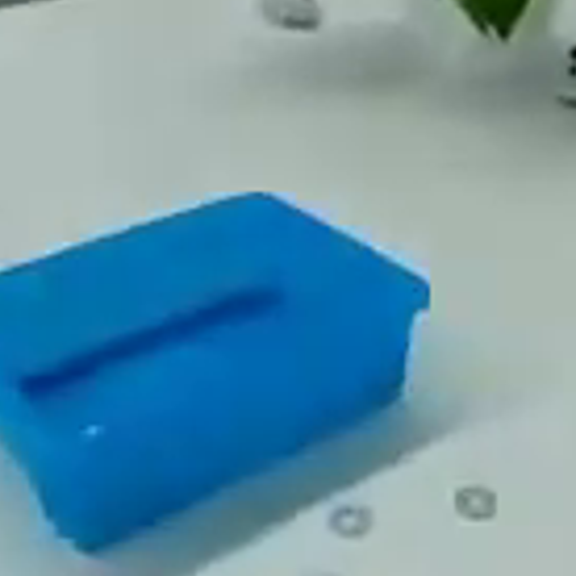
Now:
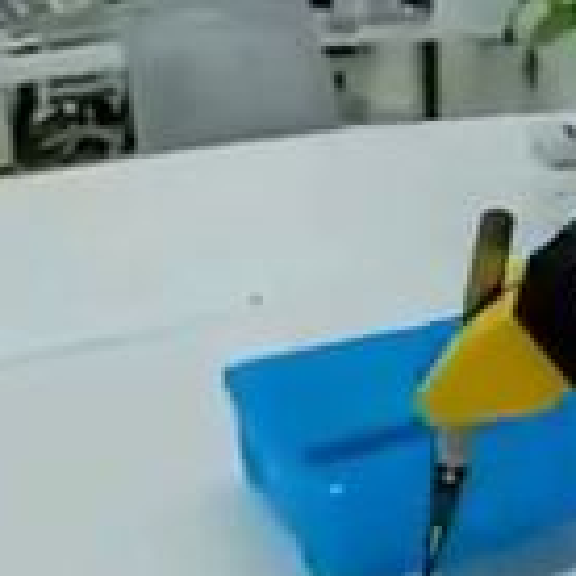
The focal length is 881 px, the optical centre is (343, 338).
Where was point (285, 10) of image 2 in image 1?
out of view
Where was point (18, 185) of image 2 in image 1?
out of view
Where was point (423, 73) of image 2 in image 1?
out of view
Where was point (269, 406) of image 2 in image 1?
out of view
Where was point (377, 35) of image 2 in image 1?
out of view
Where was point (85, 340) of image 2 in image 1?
out of view
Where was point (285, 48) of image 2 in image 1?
out of view
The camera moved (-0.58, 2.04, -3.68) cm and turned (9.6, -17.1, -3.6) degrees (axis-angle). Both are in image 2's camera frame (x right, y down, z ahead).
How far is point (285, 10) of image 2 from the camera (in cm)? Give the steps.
Same point in image 1: out of view, so can't triangulate
Depth: about 179.8 cm
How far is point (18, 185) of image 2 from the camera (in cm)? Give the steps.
Same point in image 1: out of view, so can't triangulate
Depth: about 101.8 cm
